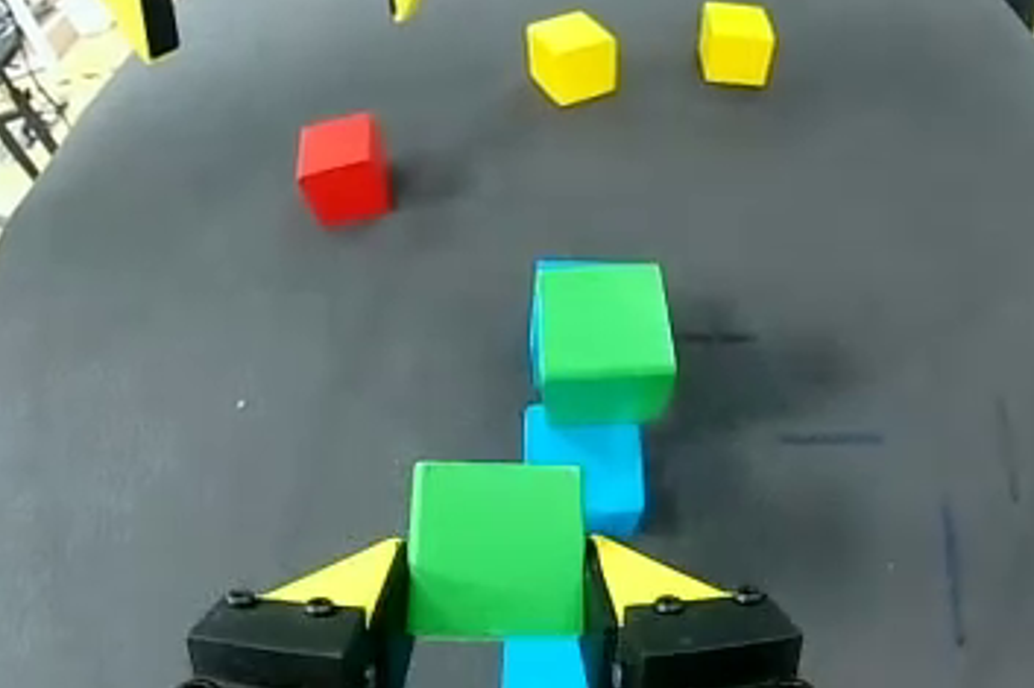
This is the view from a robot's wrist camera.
**If the camera faces along -z, as in OpenGL, which would have the larger z coordinate, the yellow cube at x=572, y=51 or the green cube at x=493, y=534?**
The green cube.

**Suppose a radar at the camera lens pinged once. Would the echo off the green cube at x=493, y=534 arrive after the echo off the red cube at x=344, y=182?**
No.

**Scrolling through this picture from its upper end, which of the red cube at x=344, y=182 or the green cube at x=493, y=534 do you come across first?**
The red cube.

**To separate the yellow cube at x=572, y=51 from the red cube at x=344, y=182 by inserting the gripper between them, on which side of the yellow cube at x=572, y=51 does it enter in the image, right or left?**
Left.

**If someone blew on the red cube at x=344, y=182 from the side facing the middle of the photo, which way would it drift in the image, right or left?**
Left.

**If this photo were rotated 180 degrees, which would then sit nearer the bottom edge, the green cube at x=493, y=534 or the red cube at x=344, y=182?**
The red cube.

